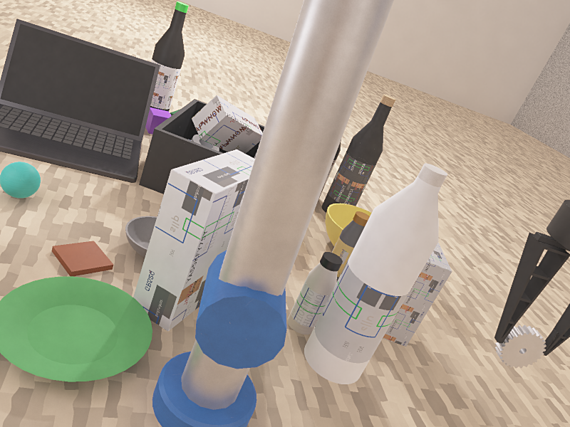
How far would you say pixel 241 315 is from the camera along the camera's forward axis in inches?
17.42

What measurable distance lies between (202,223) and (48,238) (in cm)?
28.7

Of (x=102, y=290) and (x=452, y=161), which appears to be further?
(x=452, y=161)

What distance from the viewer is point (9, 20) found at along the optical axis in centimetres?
164.2

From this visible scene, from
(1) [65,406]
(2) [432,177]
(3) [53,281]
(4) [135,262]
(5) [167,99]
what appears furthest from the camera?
(5) [167,99]

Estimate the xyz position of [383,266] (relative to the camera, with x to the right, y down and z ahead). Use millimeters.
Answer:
(119, 64, 594)

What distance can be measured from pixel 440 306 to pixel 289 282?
0.333 meters

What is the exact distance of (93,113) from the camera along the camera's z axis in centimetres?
108.8

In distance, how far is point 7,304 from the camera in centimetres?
55.7

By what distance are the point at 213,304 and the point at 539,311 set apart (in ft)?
3.161

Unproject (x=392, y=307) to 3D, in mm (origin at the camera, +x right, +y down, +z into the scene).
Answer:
(135, 119, 622)

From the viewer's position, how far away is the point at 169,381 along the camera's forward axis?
0.522 metres

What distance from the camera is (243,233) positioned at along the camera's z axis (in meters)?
0.434

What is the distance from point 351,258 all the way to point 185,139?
441 millimetres

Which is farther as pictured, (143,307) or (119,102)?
(119,102)

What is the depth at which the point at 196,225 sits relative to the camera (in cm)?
57.6

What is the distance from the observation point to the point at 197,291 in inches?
26.04
